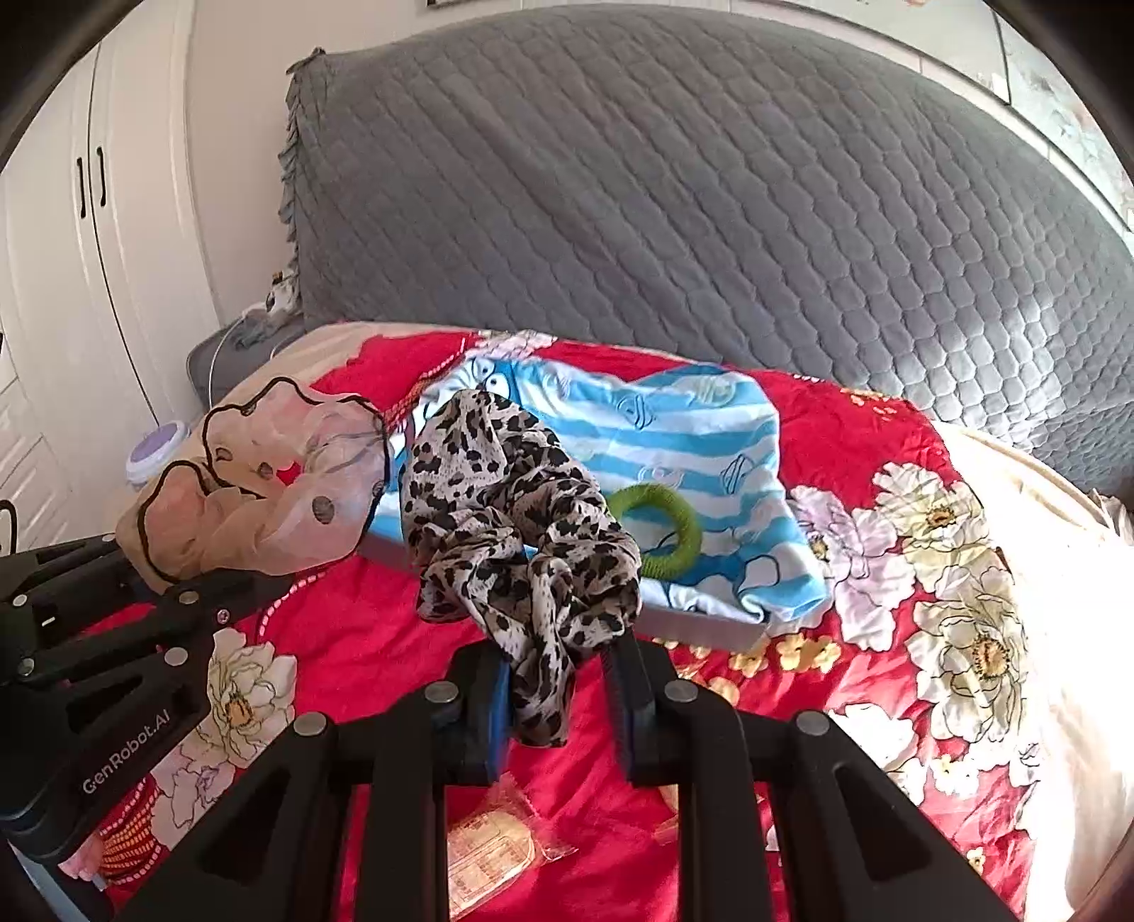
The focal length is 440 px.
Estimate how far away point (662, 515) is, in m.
0.320
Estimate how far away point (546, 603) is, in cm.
9.2
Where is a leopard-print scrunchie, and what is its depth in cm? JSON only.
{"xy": [490, 484], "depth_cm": 13.3}
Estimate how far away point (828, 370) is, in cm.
52.9
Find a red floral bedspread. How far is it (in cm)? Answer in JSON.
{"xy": [915, 657], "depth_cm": 21.1}
